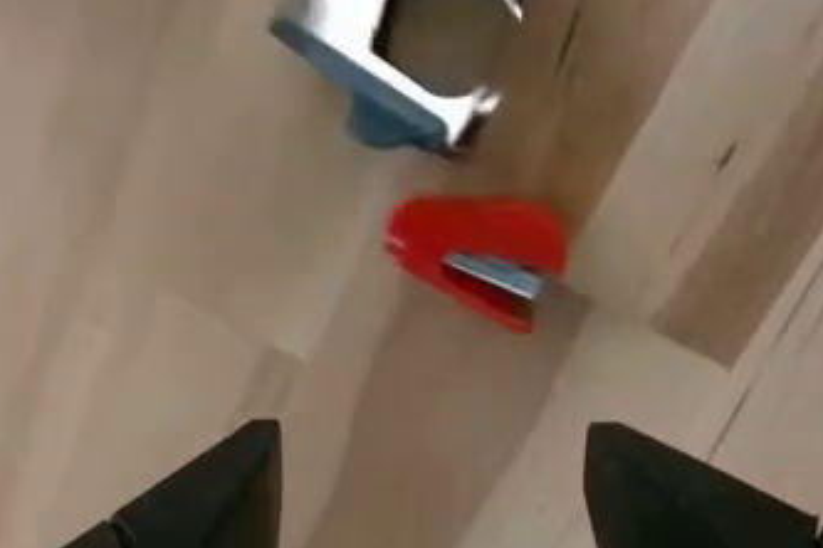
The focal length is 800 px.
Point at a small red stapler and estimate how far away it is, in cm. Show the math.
Location: (483, 245)
Opposite edges: (403, 205), (547, 277)
Size in the image = √((547 − 403)² + (277 − 205)²) = 161 px
Actual size ≈ 3.5 cm
Distance from the camera = focal length × actual size / size in the image = 800 × 3.5 / 161 = 17.4 cm
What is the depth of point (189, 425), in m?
0.22
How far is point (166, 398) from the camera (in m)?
0.22
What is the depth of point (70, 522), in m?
0.23
